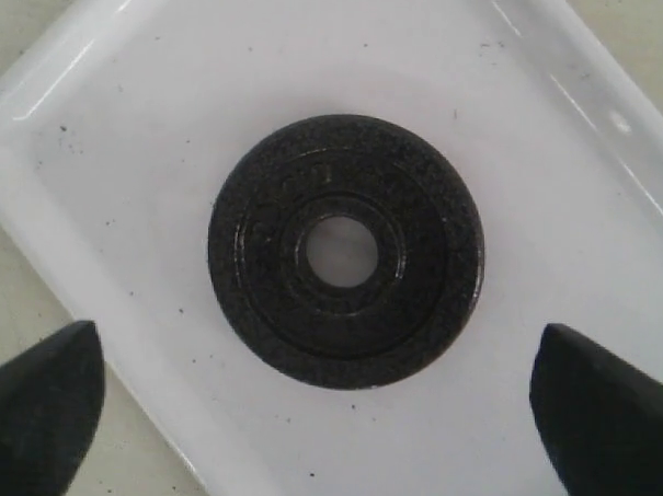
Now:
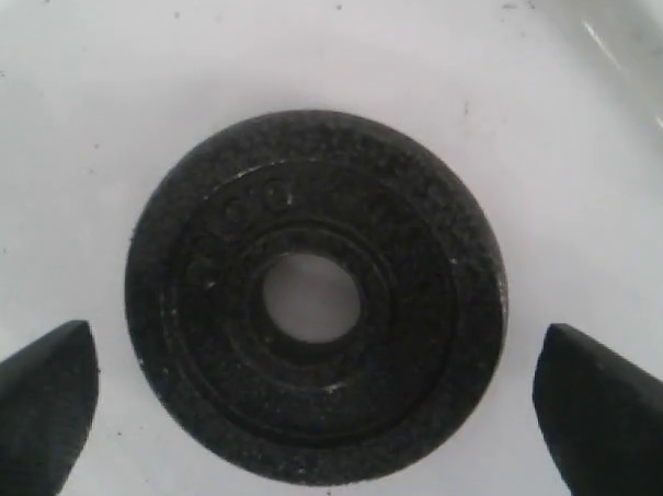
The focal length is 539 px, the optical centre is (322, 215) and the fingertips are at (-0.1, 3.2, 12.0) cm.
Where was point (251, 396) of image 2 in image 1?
[297, 322]
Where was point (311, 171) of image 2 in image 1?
[344, 157]
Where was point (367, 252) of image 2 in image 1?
[383, 214]
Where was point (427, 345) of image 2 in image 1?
[426, 283]
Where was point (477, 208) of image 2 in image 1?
[461, 182]
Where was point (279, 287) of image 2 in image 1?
[318, 245]
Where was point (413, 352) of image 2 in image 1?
[416, 287]
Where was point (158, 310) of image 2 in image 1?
[232, 256]
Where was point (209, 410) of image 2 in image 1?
[267, 331]
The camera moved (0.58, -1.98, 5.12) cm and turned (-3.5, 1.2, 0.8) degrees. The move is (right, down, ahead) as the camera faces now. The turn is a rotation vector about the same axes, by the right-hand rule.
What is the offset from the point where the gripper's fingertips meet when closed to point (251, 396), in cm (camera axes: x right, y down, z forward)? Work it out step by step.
Same point in image 1: (297, 322)
Lens distortion: small
Without the rotation = (297, 322) rotated by (3.5, -1.2, -0.8) degrees = (287, 289)
Disparity in y = 289 - 396 = -107 px
Pixels from centre = 289 - 215 = 74 px
Depth = (focal length × move down - pixels from centre × move ahead) / disparity = (539 × (-1.98) - 74 × 5.12) / (-107) = (-1067.22 - 378.88) / (-107) = -1446.1 / (-107) = 13.5 cm
Right of the camera = (x - centre x) × depth / focal length = (251 - 322) × 13.5 / 539 = -1.8 cm
Down from the camera = (y - centre y) × depth / focal length = (396 - 215) × 13.5 / 539 = 4.5 cm
Offset = (right, down, depth) - fingertips = (-1.8, 4.5, 13.5) - (-0.1, 3.2, 12.0) = (-1.7, 1.3, 1.5) cm
Between the fingers? no
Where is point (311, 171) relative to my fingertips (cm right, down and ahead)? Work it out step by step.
Same point in image 1: (344, 157)
Lens distortion: small
Without the rotation = (344, 157) rotated by (3.5, -1.2, -0.8) degrees = (332, 123)
Disparity in y = 123 - 171 = -48 px
Pixels from centre = 123 - 215 = -92 px
Depth = (focal length × move down - pixels from centre × move ahead) / disparity = (539 × (-1.98) - (-92) × 5.12) / (-48) = (-1067.22 - (-471.04)) / (-48) = -596.18 / (-48) = 12.4 cm
Right of the camera = (x - centre x) × depth / focal length = (311 - 322) × 12.4 / 539 = -0.3 cm
Down from the camera = (y - centre y) × depth / focal length = (171 - 215) × 12.4 / 539 = -1.0 cm
Offset = (right, down, depth) - fingertips = (-0.3, -1.0, 12.4) - (-0.1, 3.2, 12.0) = (-0.2, -4.2, 0.4) cm
Between the fingers? no
